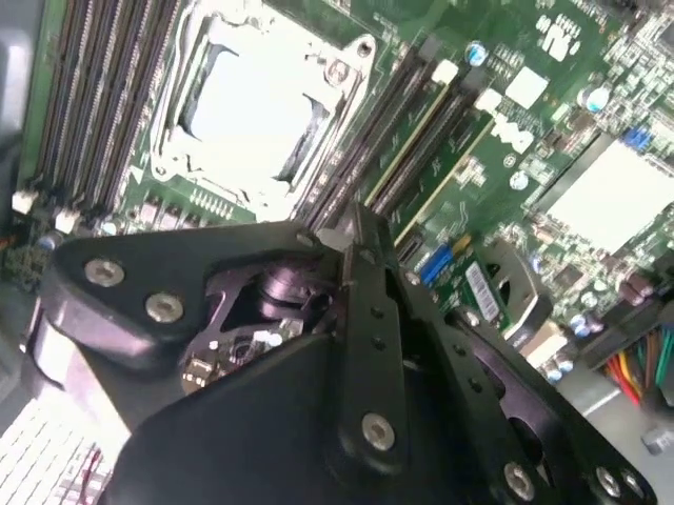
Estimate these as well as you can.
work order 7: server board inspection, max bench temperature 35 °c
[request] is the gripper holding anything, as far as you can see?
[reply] nothing clearly visible in its grip
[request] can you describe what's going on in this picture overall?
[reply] a black robotic gripper with metal screws is in front of a green circuit board, which looks like a computer or server motherboard. the board has long dark slots, a bright metal-framed socket area and lots of small components. some colorful wires are visible off to the right.
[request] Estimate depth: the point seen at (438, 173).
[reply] about 17.3 centimetres
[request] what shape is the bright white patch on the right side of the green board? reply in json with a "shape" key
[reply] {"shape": "rectangular"}
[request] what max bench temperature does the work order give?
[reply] 35 °c
